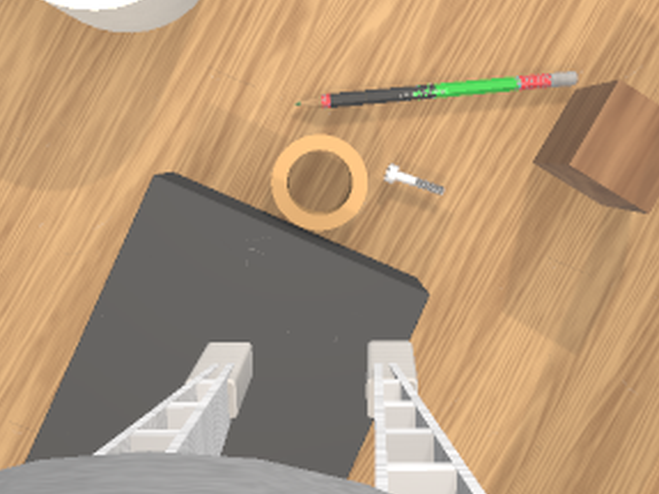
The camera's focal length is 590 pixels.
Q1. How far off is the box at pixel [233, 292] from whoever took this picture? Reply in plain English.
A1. By my estimate, the box at pixel [233, 292] is 27.3 cm from the camera.

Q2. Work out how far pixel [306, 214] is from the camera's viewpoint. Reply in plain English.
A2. Measured from the camera, pixel [306, 214] is 28.8 cm away.

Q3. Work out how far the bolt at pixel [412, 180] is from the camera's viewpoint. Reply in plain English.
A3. The depth of the bolt at pixel [412, 180] is 29.9 cm.

